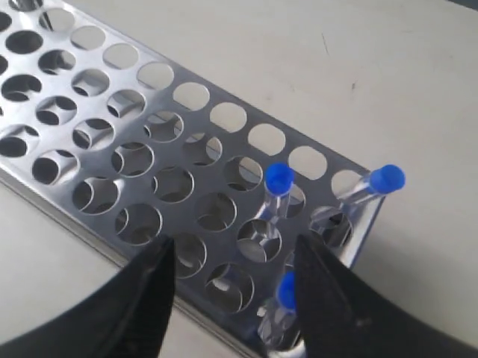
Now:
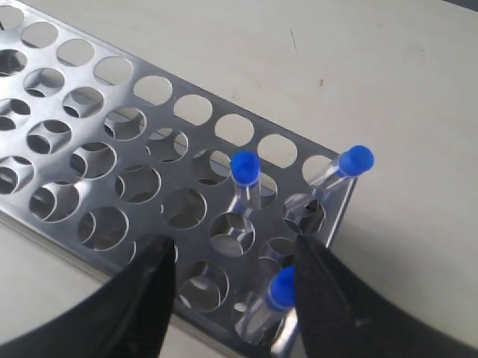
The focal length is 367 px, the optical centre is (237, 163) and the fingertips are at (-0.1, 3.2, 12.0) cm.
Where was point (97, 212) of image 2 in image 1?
[132, 208]
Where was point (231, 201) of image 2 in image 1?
[260, 207]
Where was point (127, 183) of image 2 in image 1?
[160, 182]
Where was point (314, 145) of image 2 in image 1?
[345, 160]
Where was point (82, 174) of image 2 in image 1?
[118, 170]
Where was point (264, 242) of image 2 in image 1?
[290, 251]
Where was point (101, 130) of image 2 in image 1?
[141, 131]
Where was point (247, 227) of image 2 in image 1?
[270, 233]
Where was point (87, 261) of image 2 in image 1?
[121, 254]
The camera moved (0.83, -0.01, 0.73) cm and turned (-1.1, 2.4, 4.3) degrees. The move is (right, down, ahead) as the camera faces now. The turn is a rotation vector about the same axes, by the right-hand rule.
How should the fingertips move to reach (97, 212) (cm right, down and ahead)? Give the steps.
Match in image 1: (132, 208)
Lens distortion: small
With the camera's turn undone = (132, 208) rotated by (1.1, -2.4, -4.3) degrees = (119, 210)
Shift in x = 119 - 97 = 22 px
Pixels from centre = 119 - 237 = -118 px
Depth = (focal length * move right - pixels from centre * move ahead) / shift = (367 * 0.83 - (-118) * 0.73) / 22 = (304.61 - (-86.14)) / 22 = 390.75 / 22 = 17.8 cm
Right of the camera = (x - centre x) * depth / focal length = (97 - 237) * 17.8 / 367 = -6.8 cm
Down from the camera = (y - centre y) * depth / focal length = (212 - 163) * 17.8 / 367 = 2.4 cm
Offset = (right, down, depth) - fingertips = (-6.8, 2.4, 17.8) - (-0.1, 3.2, 12.0) = (-6.7, -0.8, 5.8) cm
Between the fingers? no
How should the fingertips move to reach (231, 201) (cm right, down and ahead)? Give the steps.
Match in image 1: (260, 207)
Lens distortion: small
With the camera's turn undone = (260, 207) rotated by (1.1, -2.4, -4.3) degrees = (248, 199)
Shift in x = 248 - 231 = 17 px
Pixels from centre = 248 - 237 = 11 px
Depth = (focal length * move right - pixels from centre * move ahead) / shift = (367 * 0.83 - 11 * 0.73) / 17 = (304.61 - 8.03) / 17 = 296.58 / 17 = 17.4 cm
Right of the camera = (x - centre x) * depth / focal length = (231 - 237) * 17.4 / 367 = -0.3 cm
Down from the camera = (y - centre y) * depth / focal length = (201 - 163) * 17.4 / 367 = 1.8 cm
Offset = (right, down, depth) - fingertips = (-0.3, 1.8, 17.4) - (-0.1, 3.2, 12.0) = (-0.2, -1.4, 5.4) cm
Between the fingers? no
